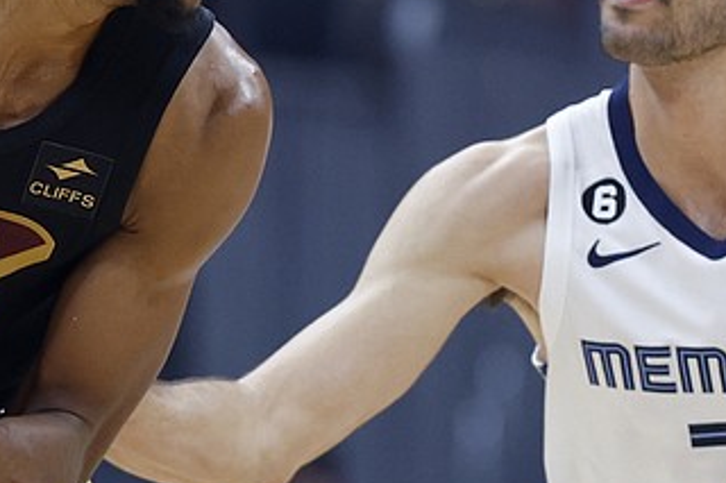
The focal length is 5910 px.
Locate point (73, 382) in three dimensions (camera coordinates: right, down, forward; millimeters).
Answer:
(-473, 230, 9673)

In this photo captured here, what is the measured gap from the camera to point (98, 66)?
9.63m

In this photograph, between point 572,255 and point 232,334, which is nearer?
point 572,255

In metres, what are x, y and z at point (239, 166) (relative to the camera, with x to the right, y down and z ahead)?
(-0.21, -0.12, 9.81)

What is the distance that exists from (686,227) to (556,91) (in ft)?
31.0

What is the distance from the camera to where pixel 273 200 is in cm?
1937

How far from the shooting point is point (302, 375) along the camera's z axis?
35.2ft

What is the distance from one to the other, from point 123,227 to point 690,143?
3.96 feet

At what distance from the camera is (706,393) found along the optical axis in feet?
33.4

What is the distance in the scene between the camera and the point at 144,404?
417 inches

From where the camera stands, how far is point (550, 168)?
419 inches

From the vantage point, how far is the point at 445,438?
19.3 metres

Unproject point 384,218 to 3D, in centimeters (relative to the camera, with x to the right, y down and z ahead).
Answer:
(7, -7, 1944)

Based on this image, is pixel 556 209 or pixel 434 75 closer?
pixel 556 209

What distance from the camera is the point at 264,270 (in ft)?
63.3

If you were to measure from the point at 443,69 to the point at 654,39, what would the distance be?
9400mm

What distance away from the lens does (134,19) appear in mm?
9664

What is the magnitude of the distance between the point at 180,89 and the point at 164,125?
2.6 inches

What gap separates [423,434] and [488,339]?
0.39 meters

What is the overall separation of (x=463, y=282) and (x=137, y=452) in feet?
2.19
